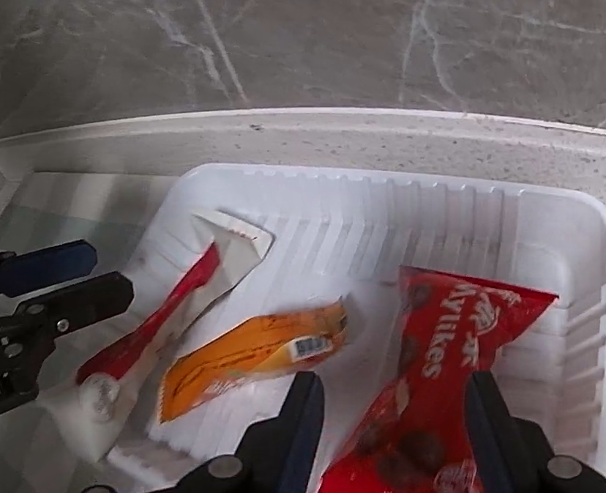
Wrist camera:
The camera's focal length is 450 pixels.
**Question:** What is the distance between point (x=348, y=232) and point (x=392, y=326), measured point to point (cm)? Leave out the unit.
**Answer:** 7.0

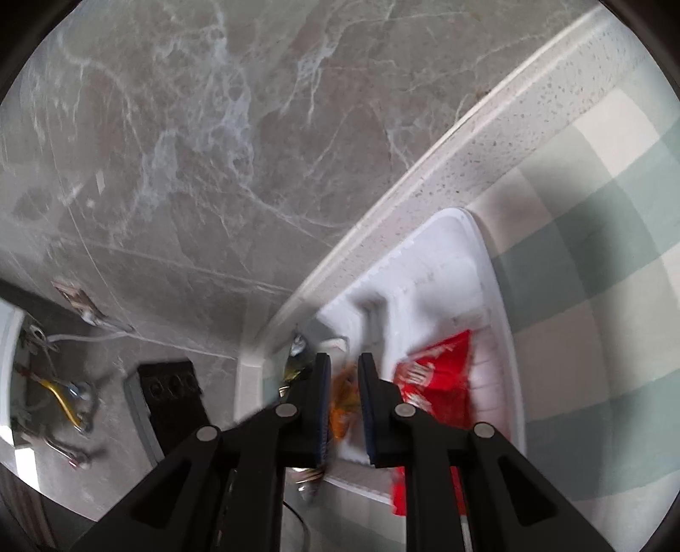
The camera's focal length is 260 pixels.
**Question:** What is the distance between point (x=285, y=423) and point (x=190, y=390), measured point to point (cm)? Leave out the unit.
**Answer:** 19.6

